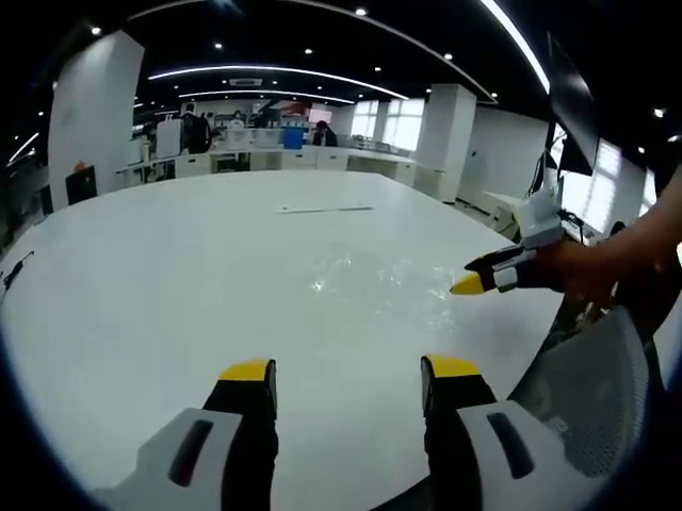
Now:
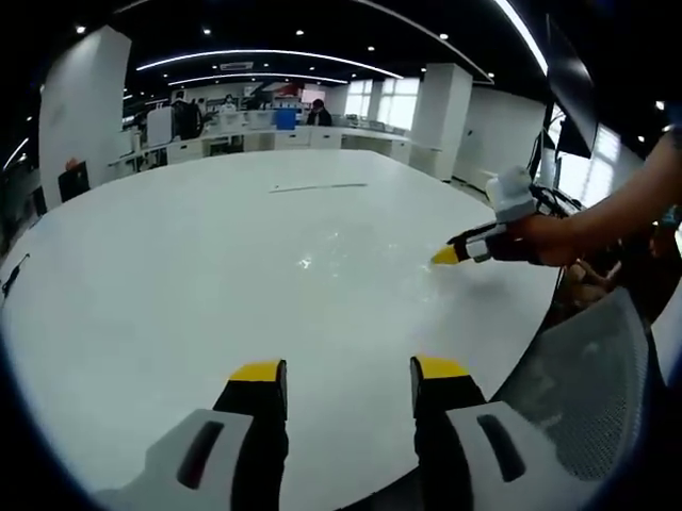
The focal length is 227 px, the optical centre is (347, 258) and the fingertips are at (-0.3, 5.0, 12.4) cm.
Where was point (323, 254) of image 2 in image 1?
[330, 278]
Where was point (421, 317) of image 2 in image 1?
[428, 340]
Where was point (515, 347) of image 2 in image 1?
[518, 367]
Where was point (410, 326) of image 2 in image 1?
[417, 348]
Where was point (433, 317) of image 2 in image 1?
[439, 340]
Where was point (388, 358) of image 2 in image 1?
[395, 376]
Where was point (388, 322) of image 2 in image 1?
[395, 343]
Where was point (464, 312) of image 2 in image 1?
[469, 336]
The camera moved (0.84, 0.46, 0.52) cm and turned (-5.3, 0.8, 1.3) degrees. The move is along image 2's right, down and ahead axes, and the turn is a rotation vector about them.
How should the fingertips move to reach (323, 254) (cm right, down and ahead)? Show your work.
In image 1: (330, 278)
Lens distortion: small
Corrected for the turn = (330, 278) rotated by (5.3, -0.8, -1.3) degrees = (327, 257)
Parallax in x = 327 - 323 = 4 px, too small to triangulate
Depth ≈ 35.3 cm
Right of the camera = (x - centre x) × depth / focal length = (323 - 347) × 35.3 / 227 = -3.7 cm
Down from the camera = (y - centre y) × depth / focal length = (254 - 258) × 35.3 / 227 = -0.6 cm
Offset = (right, down, depth) - fingertips = (-3.7, -0.6, 35.3) - (-0.3, 5.0, 12.4) = (-3.4, -5.6, 22.9) cm
Between the fingers? no
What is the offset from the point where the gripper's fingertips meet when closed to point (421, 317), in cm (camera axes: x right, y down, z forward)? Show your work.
In image 1: (428, 340)
Lens distortion: small
Corrected for the turn = (428, 340) rotated by (5.3, -0.8, -1.3) degrees = (424, 315)
Parallax in x = 424 - 421 = 3 px, too small to triangulate
Depth ≈ 27.1 cm
Right of the camera ≈ 9.4 cm
Down from the camera ≈ 7.5 cm
Offset = (right, down, depth) - fingertips = (9.4, 7.5, 27.1) - (-0.3, 5.0, 12.4) = (9.7, 2.5, 14.7) cm
Between the fingers? no
